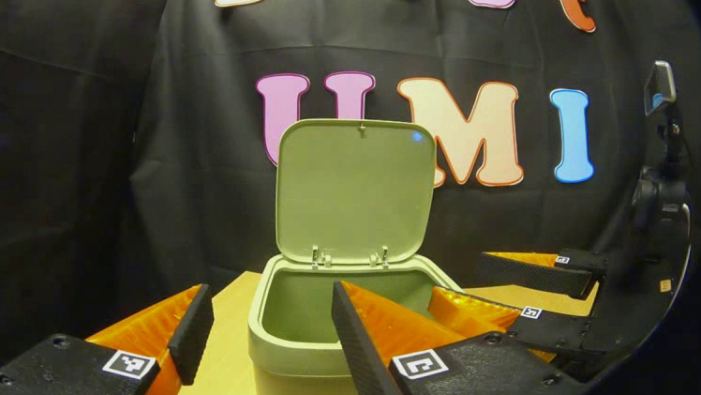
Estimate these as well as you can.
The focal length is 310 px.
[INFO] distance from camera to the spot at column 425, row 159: 14.0in
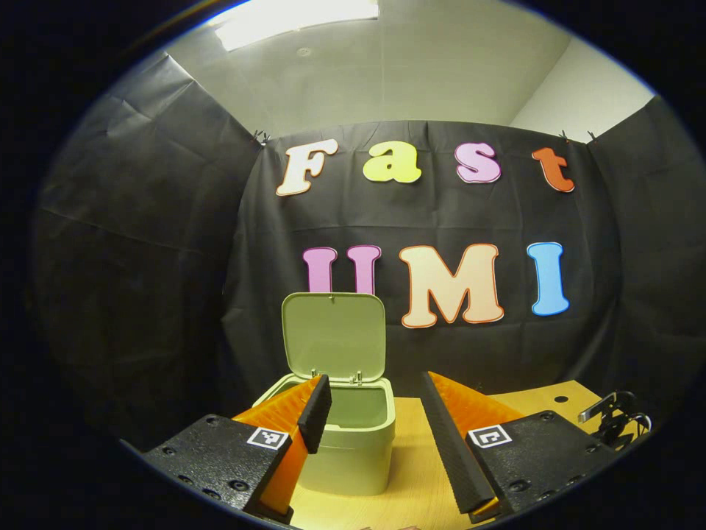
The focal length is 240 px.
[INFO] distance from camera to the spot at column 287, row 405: 3.9in
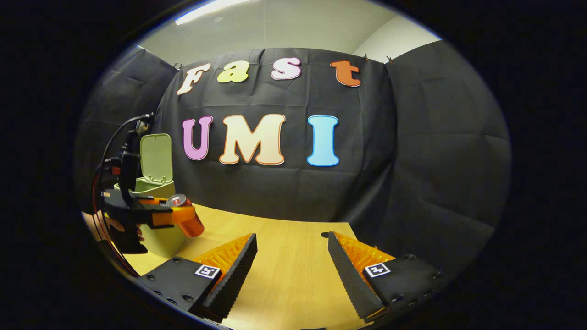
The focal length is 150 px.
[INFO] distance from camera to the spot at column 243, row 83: 29.7in
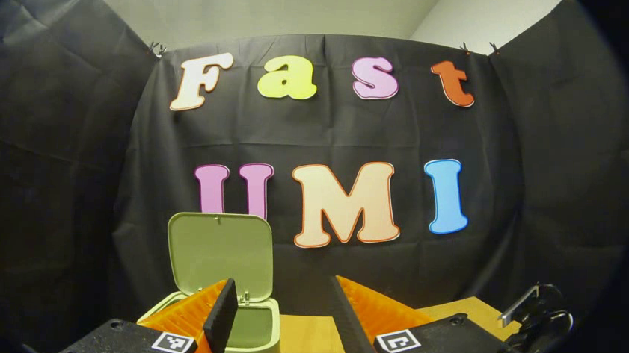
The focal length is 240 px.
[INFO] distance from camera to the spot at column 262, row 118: 31.8in
